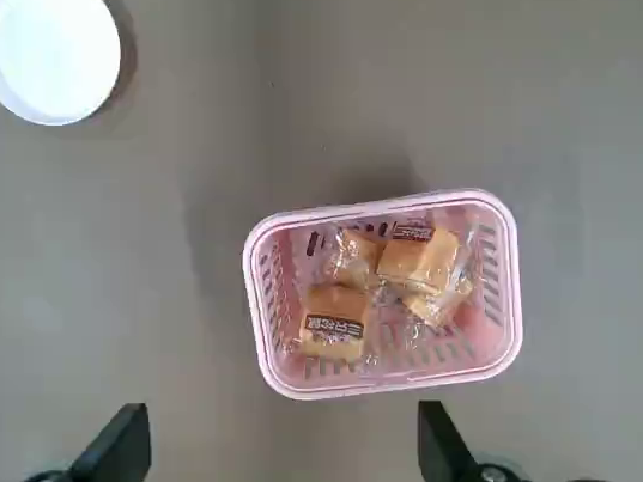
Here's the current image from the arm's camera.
Is the separation between the point at (286,163) and the camera under 400 millimetres?
no
Tell me how far it is between the point at (493,243) and the point at (280,37). Report lengths in mm.
356 millimetres
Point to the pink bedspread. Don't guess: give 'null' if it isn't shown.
null
Locate a pink basket and estimate the distance from the camera (mm). Don't guess: give 'null' if it isn't shown.
(258,301), 471 millimetres
